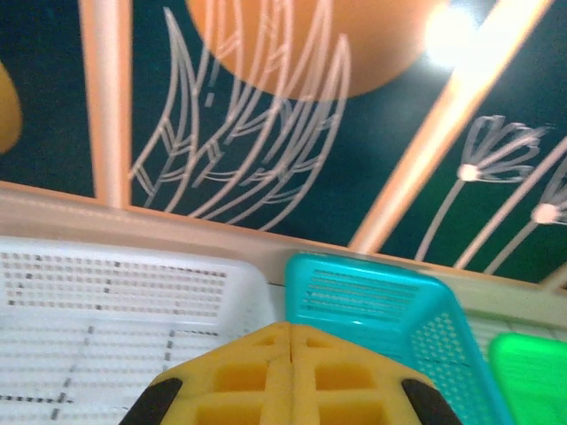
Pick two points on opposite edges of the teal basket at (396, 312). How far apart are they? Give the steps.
Physical span ~ 28.5 cm
Opposite edges: (292, 258), (492, 376)
Apparent span = sqrt((492 - 292)**2 + (376 - 258)**2) = 232 px
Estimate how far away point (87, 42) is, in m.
0.320
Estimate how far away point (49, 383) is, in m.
0.379
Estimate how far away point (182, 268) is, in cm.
43.2
